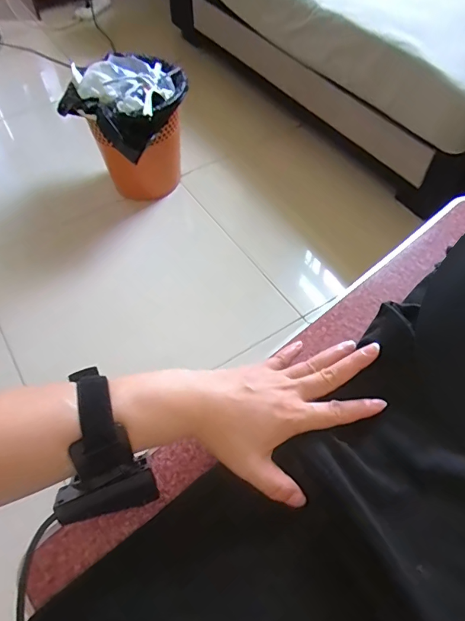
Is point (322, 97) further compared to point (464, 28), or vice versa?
point (322, 97)

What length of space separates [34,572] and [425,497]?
282 millimetres

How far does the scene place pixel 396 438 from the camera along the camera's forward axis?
326mm

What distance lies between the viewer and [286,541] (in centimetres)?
30.5

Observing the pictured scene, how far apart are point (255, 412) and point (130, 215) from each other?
973mm

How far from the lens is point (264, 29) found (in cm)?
118.1

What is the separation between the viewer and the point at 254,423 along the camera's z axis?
312 mm

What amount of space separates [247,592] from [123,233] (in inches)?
41.21

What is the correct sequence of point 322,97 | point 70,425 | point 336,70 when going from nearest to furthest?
point 70,425, point 336,70, point 322,97

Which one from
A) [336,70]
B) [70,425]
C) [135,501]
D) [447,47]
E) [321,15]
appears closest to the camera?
[70,425]

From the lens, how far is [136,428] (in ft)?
0.953

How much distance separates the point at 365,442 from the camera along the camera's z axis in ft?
1.058

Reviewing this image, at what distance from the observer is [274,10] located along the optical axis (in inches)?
44.02

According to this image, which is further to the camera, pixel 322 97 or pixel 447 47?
pixel 322 97

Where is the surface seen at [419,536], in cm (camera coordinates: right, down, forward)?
(12.5, 15.2, 29.0)

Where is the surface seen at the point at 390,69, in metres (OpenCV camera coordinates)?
(0.353, -0.537, 0.976)

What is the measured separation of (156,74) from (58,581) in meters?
1.039

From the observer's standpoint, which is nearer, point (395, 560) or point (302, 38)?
point (395, 560)

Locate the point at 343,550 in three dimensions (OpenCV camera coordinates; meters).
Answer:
(0.075, 0.163, 0.294)

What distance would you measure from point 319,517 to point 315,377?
0.101 m

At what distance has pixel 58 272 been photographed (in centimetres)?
117.5

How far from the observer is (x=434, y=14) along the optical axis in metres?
0.985

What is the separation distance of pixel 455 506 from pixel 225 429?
0.547ft
